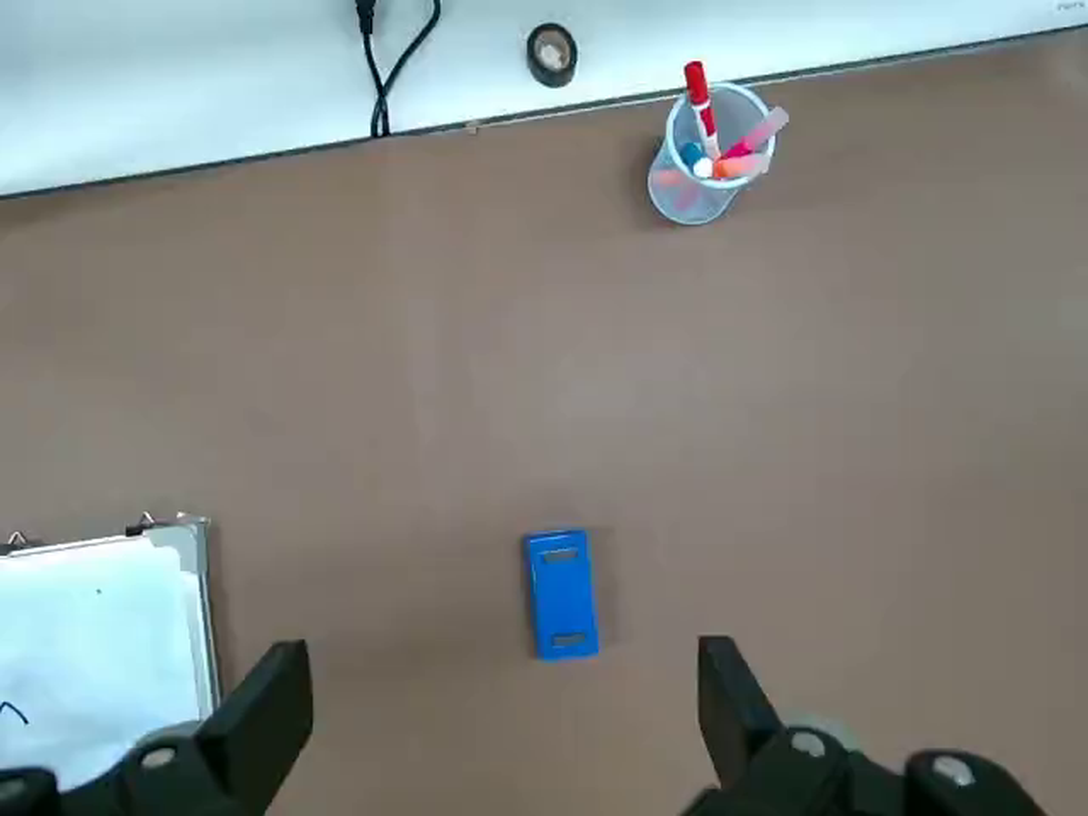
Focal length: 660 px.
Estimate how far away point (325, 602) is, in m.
0.60
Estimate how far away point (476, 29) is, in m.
0.64
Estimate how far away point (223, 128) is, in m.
0.63
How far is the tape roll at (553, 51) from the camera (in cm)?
63.4
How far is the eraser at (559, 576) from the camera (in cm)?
57.2
